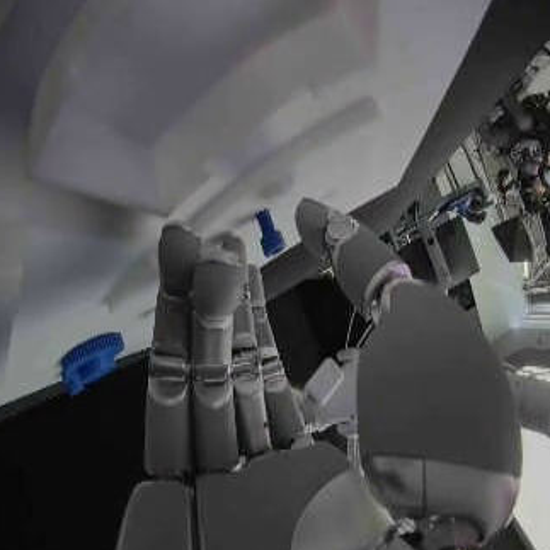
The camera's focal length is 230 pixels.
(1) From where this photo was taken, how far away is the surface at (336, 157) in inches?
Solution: Roughly 4.7 inches
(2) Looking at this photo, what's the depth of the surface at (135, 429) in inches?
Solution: Roughly 23.5 inches
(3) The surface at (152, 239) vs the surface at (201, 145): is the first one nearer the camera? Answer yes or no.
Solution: No
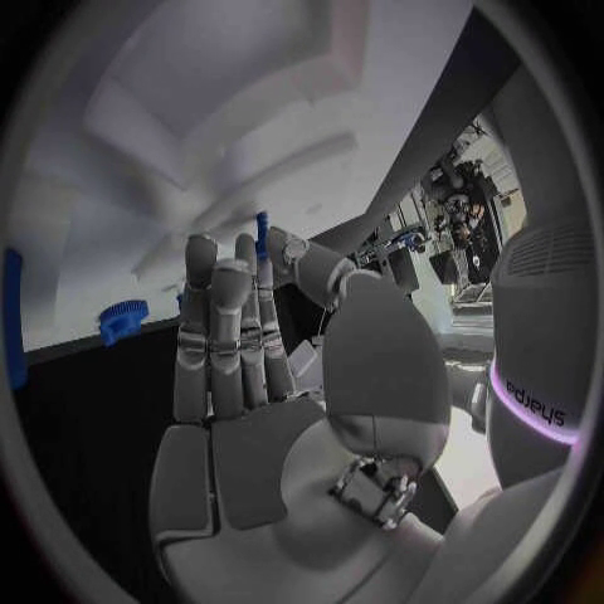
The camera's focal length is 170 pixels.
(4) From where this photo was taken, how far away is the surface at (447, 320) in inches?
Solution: Roughly 103.7 inches
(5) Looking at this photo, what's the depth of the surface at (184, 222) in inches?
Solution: Roughly 3.4 inches
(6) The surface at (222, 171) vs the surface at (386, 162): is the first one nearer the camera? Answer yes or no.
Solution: Yes
